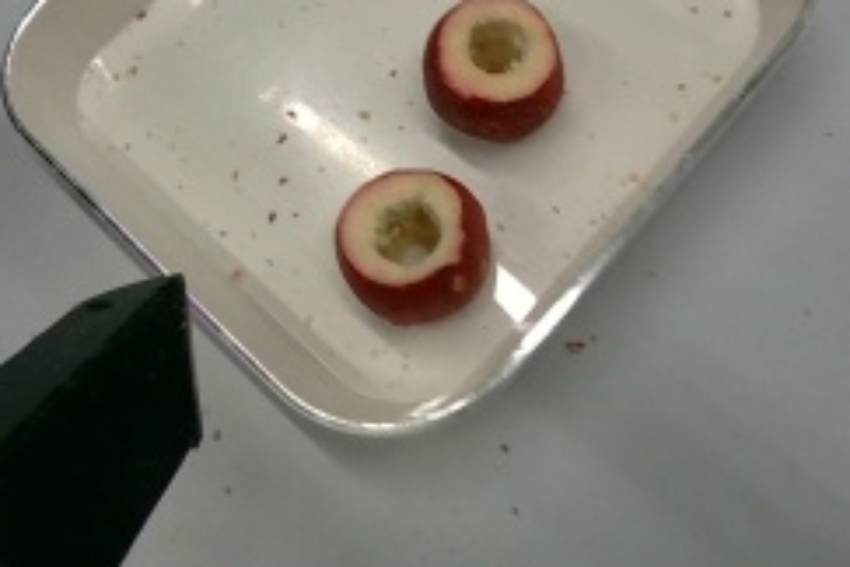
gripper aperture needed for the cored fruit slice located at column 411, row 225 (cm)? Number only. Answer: 2.9
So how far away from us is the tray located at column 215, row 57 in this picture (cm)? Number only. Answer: 19.3
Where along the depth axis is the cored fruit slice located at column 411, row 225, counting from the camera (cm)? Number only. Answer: 15.3
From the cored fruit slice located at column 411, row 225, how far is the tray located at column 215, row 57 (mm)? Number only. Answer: 80
